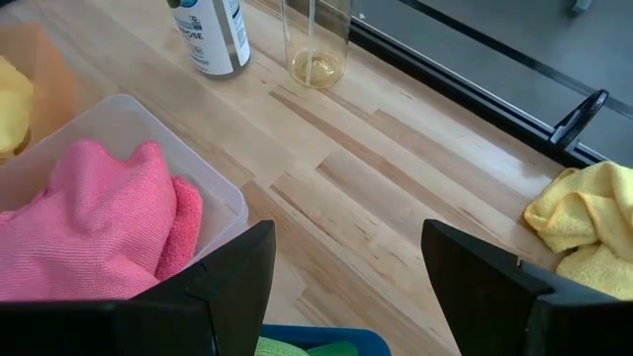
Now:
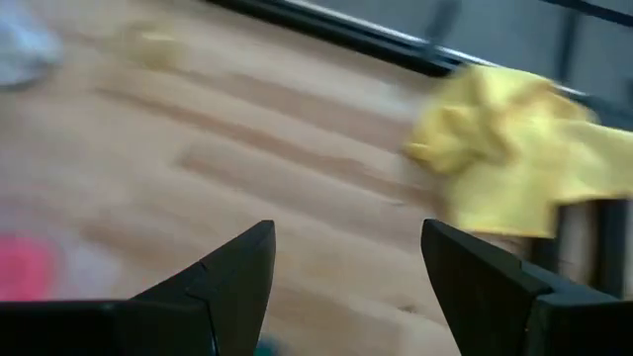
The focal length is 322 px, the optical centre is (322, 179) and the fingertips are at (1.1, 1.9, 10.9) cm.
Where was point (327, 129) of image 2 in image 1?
[451, 178]
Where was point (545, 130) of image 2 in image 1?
out of view
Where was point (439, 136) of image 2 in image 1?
[562, 216]
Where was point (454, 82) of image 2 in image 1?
[586, 172]
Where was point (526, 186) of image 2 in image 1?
out of view
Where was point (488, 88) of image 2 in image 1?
[625, 185]
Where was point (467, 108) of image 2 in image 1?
[599, 197]
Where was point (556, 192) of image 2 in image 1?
out of view
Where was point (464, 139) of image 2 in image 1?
[590, 225]
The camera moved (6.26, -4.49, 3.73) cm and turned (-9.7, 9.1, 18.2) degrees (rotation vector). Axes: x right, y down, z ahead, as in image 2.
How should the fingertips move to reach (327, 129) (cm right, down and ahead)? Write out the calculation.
Same point in image 1: (451, 178)
Lens distortion: small
Corrected for the turn = (451, 178) rotated by (9.7, -9.1, -18.2) degrees = (383, 93)
Parallax in x = 383 - 327 = 56 px
Pixels from centre = 383 - 322 = 61 px
Depth = (focal length · move right - pixels from centre · move ahead) / parallax = (322 · 6.26 - 61 · 3.73) / 56 = (2015.72 - 227.53) / 56 = 1788.19 / 56 = 31.9 cm
Right of the camera = (x - centre x) · depth / focal length = (327 - 322) · 31.9 / 322 = 0.5 cm
Down from the camera = (y - centre y) · depth / focal length = (129 - 179) · 31.9 / 322 = -5.0 cm
From the fingertips = (right, down, depth) - fingertips = (0.5, -5.0, 31.9) - (1.1, 1.9, 10.9) = (-0.6, -6.9, 21.0) cm
Would the fingertips close on that exact spot? no
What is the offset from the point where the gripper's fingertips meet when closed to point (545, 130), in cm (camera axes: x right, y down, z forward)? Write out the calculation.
Same point in image 1: out of view, so can't triangulate
Depth ≈ 27.4 cm
Right of the camera ≈ 19.2 cm
Down from the camera ≈ -4.3 cm
From the fingertips = (right, down, depth) - fingertips = (19.2, -4.3, 27.4) - (1.1, 1.9, 10.9) = (18.1, -6.2, 16.5) cm
Would the fingertips close on that exact spot? no
